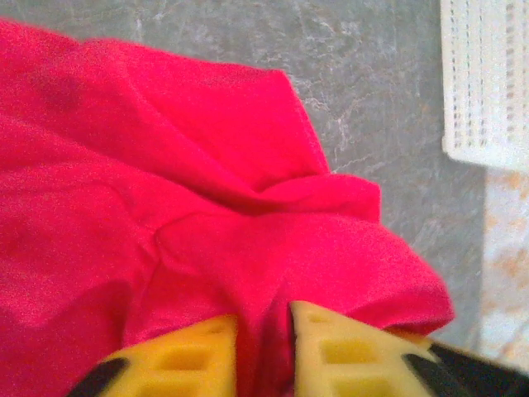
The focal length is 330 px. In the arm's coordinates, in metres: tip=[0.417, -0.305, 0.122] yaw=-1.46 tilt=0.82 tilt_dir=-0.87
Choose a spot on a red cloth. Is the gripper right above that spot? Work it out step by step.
Red cloth: pixel (173, 198)
Going straight down, the gripper lands at: (154, 269)
Offset right in the image ≈ 0.012 m
Offset up in the image ≈ 0.033 m
Image right, in the arm's axes = (cos(yaw), sin(yaw)) = (cos(-1.46), sin(-1.46)) = (0.111, -0.994)
Image up, in the arm's axes = (-sin(yaw), cos(yaw)) = (0.994, 0.111)
Move = offset right × image right + offset up × image up = 0.012 × (0.111, -0.994) + 0.033 × (0.994, 0.111) = (0.034, -0.008) m
New position = tip + move = (0.417, -0.305) + (0.034, -0.008) = (0.451, -0.313) m
Distance to move = √(0.034² + (-0.008)²) = 0.035 m
Lined up (within 0.02 m)? 0.035 ≥ 0.02, so no
